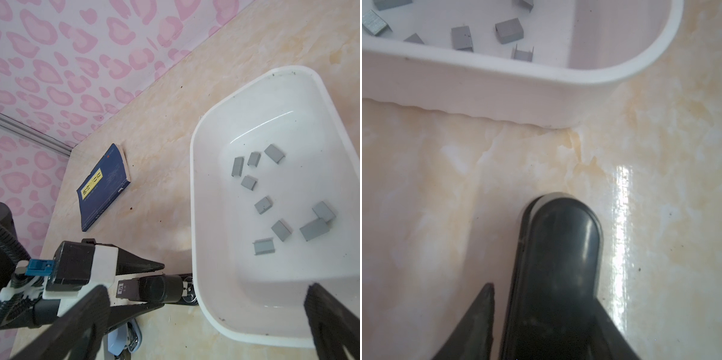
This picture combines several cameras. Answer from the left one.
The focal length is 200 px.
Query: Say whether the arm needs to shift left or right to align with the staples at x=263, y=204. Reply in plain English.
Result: The lateral correction needed for the staples at x=263, y=204 is to the right.
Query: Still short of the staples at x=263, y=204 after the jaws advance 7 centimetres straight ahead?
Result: yes
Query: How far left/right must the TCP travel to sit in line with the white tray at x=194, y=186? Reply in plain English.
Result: The lateral offset of the white tray at x=194, y=186 from the gripper fingertips is 0.4 inches left.
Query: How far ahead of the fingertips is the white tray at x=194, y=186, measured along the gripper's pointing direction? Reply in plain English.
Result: Only counting the approach direction, the white tray at x=194, y=186 is forward of the fingertip plane by 6.1 inches.
